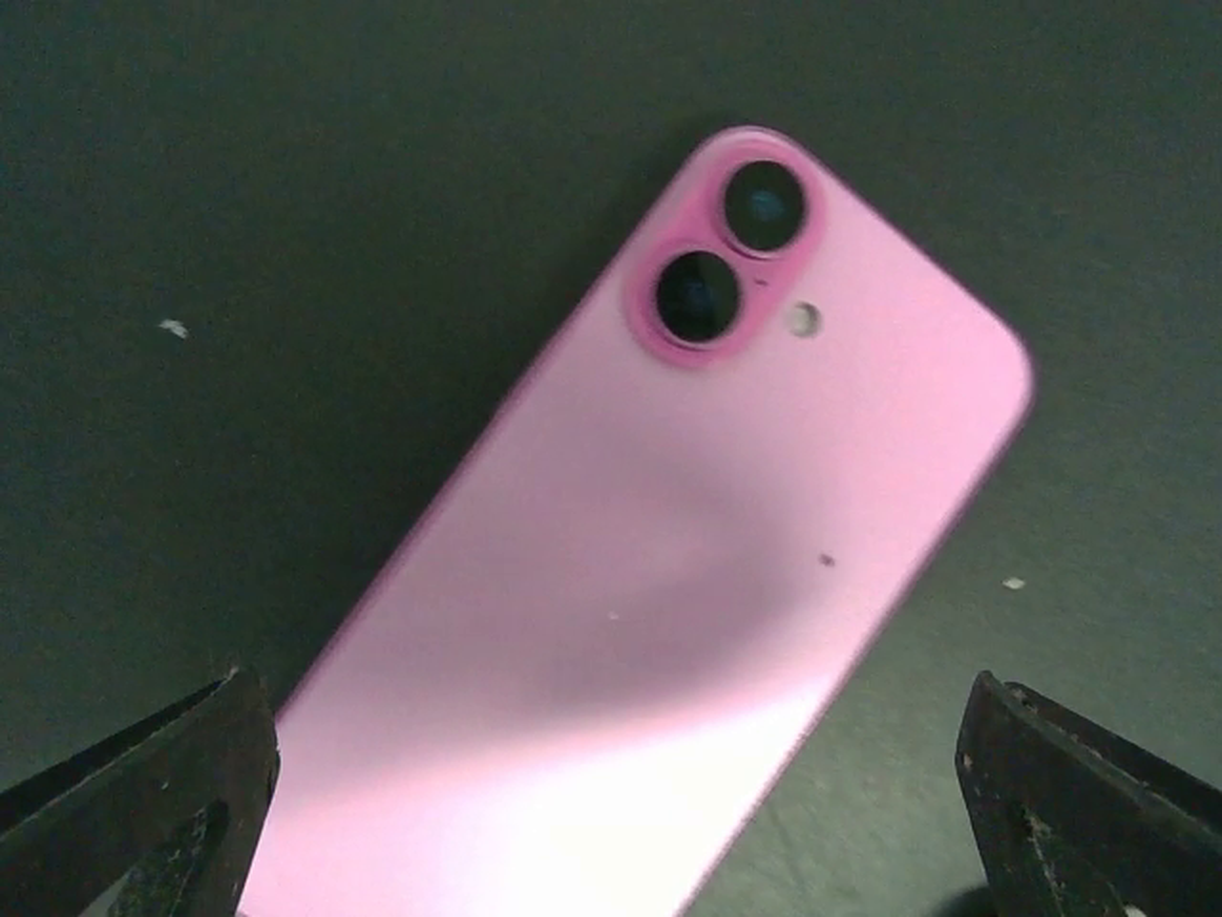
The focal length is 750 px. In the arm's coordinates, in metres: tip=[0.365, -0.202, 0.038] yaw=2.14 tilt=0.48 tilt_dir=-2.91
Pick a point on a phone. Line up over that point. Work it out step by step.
Phone: at (587, 663)
Going straight down, the gripper lands at: (595, 677)
Offset right in the image ≈ -0.001 m
Offset up in the image ≈ 0.002 m
Image right, in the arm's axes = (cos(yaw), sin(yaw)) = (cos(2.14), sin(2.14)) = (-0.539, 0.842)
Image up, in the arm's axes = (-sin(yaw), cos(yaw)) = (-0.842, -0.539)
Move = offset right * image right + offset up * image up = -0.001 * (-0.539, 0.842) + 0.002 * (-0.842, -0.539) = (-0.001, -0.002) m
Target = tip + move = (0.365, -0.202) + (-0.001, -0.002) = (0.364, -0.204) m
Distance to move = sqrt((-0.001)^2 + (-0.002)^2) = 0.002 m
Lined up before the move (within 0.02 m)? 0.002 < 0.02, so yes
